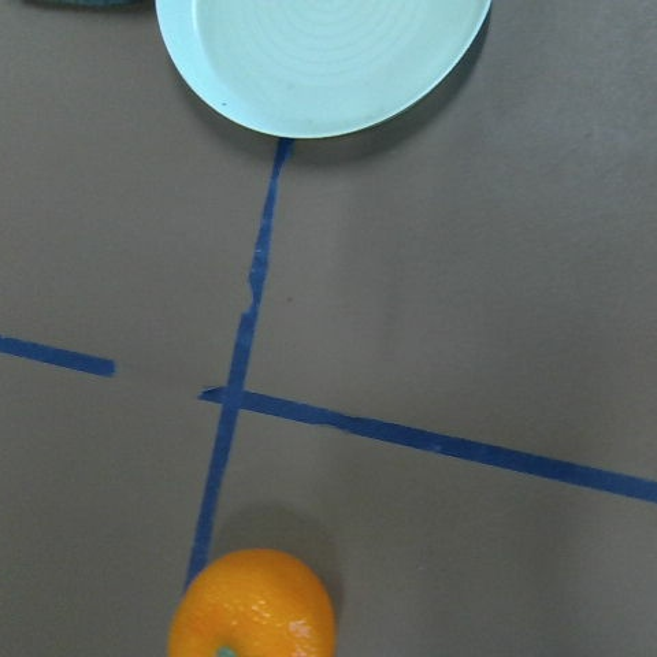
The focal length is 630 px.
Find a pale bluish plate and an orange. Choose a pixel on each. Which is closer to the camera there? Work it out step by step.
Pale bluish plate: pixel (285, 67), depth ≈ 34.3 cm
Orange: pixel (258, 602), depth ≈ 27.6 cm
Compare the depths: 27.6 < 34.3
Answer: orange
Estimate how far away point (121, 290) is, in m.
0.355
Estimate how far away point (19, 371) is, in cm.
36.3
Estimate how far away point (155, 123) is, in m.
0.359
